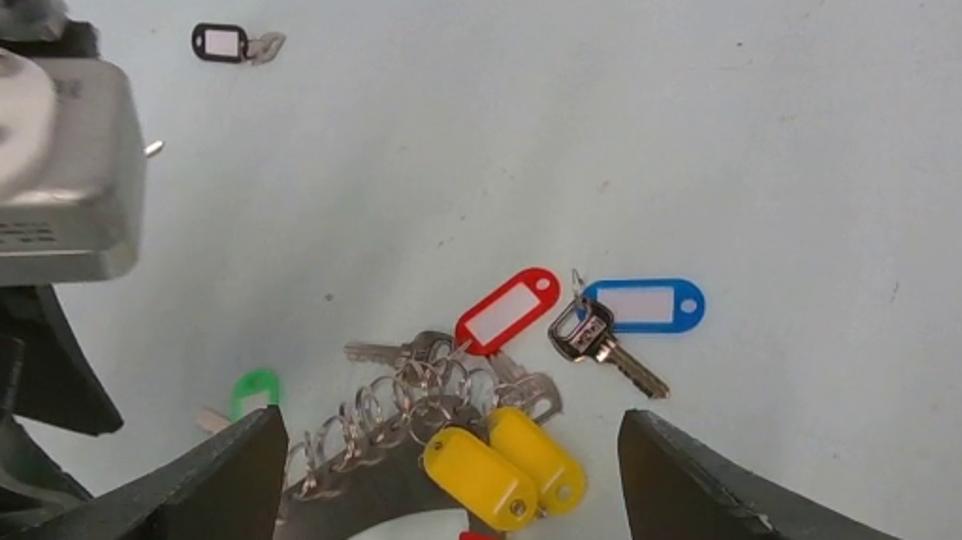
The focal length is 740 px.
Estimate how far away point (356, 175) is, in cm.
37.2
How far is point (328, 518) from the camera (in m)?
0.289
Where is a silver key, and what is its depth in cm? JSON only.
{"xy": [592, 341], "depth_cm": 28.4}
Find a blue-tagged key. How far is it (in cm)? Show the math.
Pixel: (646, 303)
Edges: (605, 305), (705, 305)
Size in pixels = 705 - 605 = 100 px
Physical size ~ 3.7 cm
Depth = focal length * physical size / size in pixels = 740 * 3.7 / 100 = 27.4 cm
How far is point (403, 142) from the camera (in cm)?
37.2
